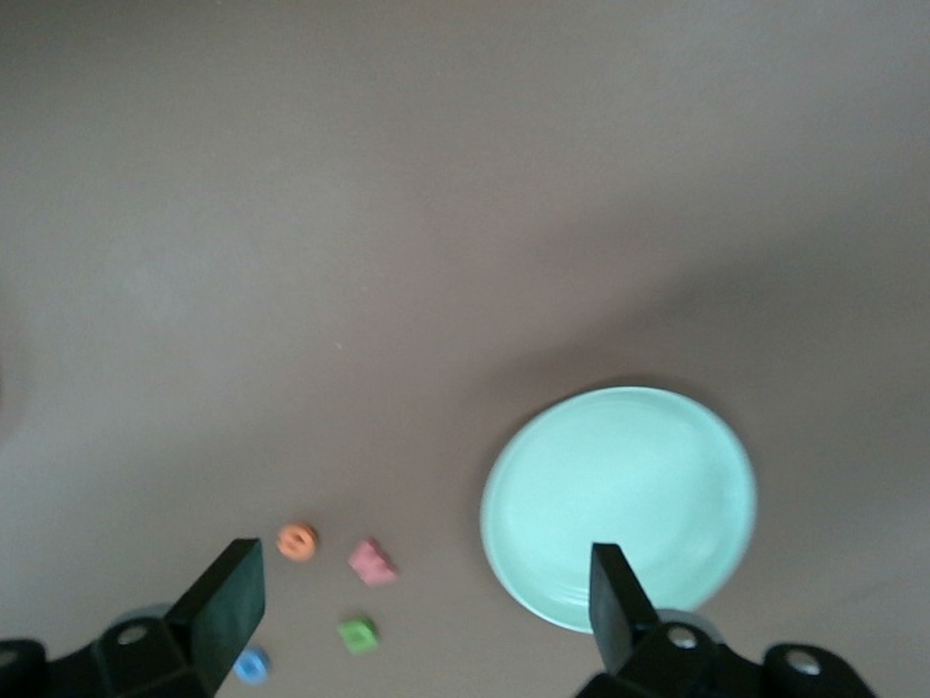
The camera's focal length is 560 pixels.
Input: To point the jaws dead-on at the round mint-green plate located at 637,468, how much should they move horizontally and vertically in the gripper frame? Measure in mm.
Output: right: 140 mm and down: 59 mm
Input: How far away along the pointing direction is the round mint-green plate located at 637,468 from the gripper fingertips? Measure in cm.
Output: 25.4 cm
